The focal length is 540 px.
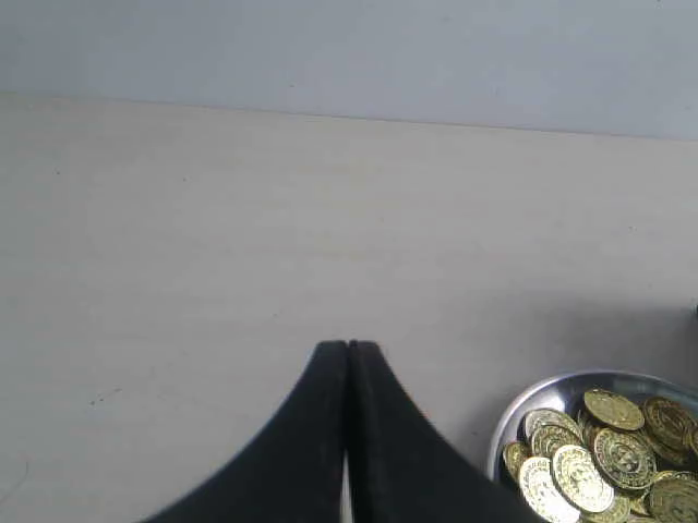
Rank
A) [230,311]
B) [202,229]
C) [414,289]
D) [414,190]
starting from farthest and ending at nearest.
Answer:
[414,190]
[202,229]
[414,289]
[230,311]

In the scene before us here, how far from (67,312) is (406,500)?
0.356 m

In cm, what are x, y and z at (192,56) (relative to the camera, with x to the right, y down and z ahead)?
(-17.8, -20.9, 62.2)

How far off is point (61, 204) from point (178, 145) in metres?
0.142

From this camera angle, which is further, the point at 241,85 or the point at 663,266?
the point at 241,85

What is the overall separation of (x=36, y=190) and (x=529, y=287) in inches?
16.86

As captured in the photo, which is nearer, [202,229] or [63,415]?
[63,415]

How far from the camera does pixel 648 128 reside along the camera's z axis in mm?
693

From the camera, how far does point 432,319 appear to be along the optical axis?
15.14 inches

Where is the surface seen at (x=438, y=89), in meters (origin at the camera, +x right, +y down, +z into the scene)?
(0.112, -0.179, 0.655)

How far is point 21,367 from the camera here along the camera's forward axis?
32.2 cm

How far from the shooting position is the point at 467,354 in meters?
0.360

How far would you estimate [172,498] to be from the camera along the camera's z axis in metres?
0.266

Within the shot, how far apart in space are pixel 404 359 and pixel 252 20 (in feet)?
1.410

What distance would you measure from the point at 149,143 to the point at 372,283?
30.7 cm

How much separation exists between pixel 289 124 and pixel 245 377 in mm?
376

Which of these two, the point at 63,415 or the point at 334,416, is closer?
the point at 334,416

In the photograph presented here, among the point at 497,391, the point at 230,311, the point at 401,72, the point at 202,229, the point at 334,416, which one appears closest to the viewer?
the point at 334,416

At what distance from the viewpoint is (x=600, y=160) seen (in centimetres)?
62.7

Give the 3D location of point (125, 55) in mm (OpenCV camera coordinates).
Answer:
(-253, -209, 621)

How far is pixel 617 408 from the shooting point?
320 mm

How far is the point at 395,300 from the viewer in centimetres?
39.7

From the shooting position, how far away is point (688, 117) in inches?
27.00
